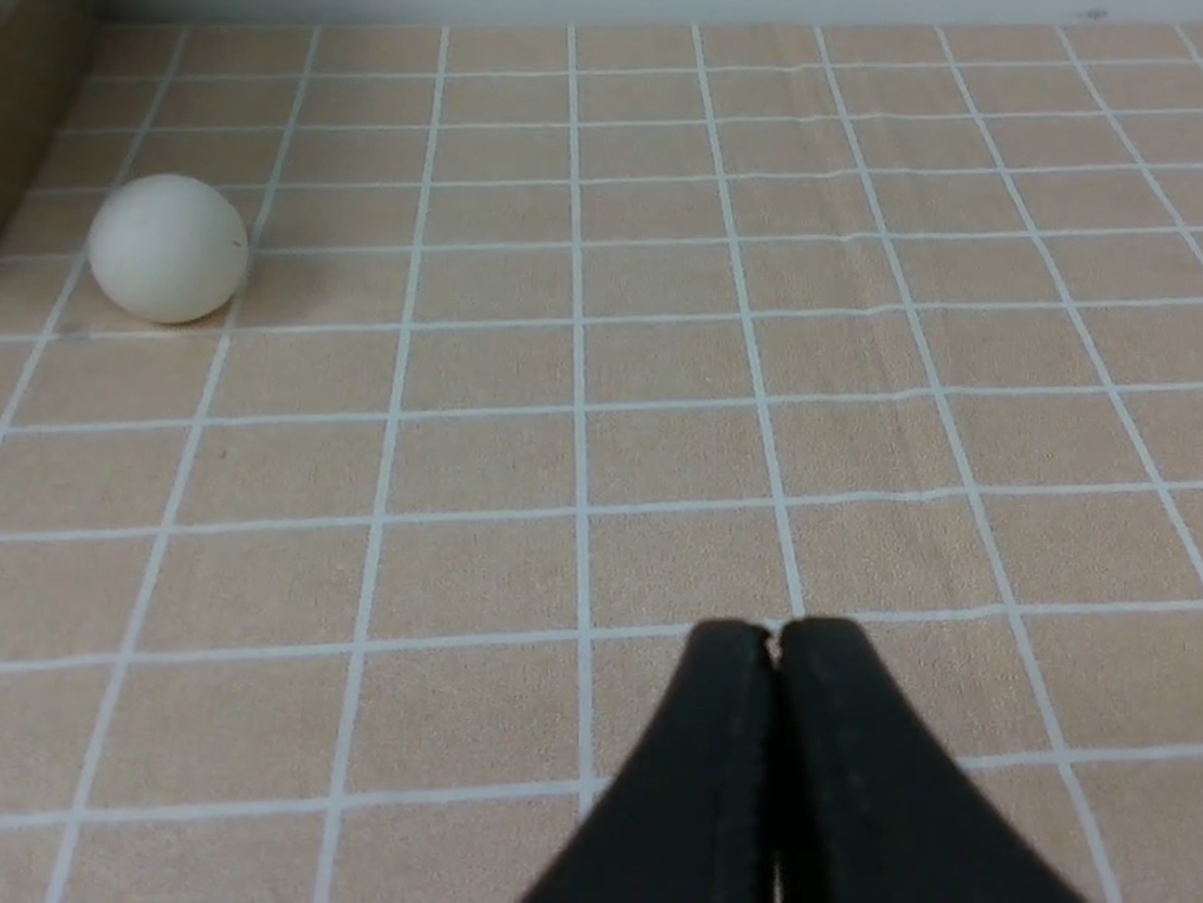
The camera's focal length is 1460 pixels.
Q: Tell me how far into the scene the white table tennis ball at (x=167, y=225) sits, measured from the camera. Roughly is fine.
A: Looks like 0.39 m.
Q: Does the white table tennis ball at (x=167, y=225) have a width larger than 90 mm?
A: no
